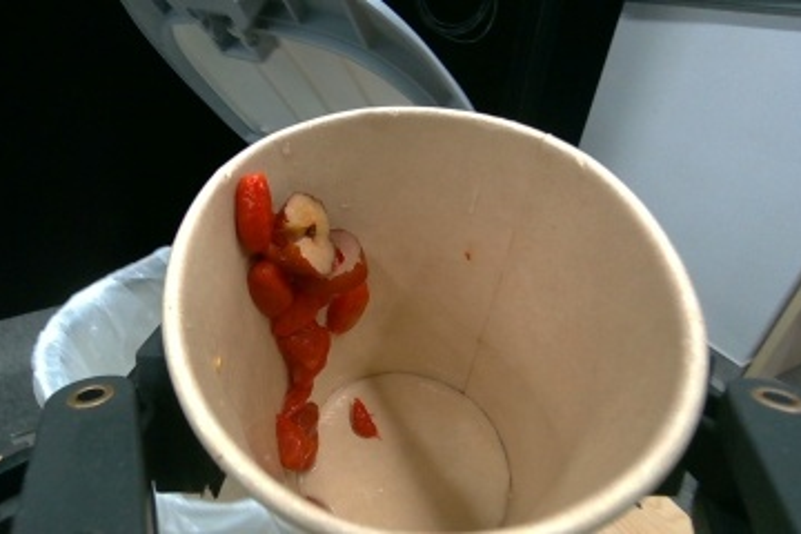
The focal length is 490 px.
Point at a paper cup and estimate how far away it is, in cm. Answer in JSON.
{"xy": [517, 359], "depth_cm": 13.0}
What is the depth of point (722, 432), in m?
0.07
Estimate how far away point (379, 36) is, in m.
0.15
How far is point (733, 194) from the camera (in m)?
1.25
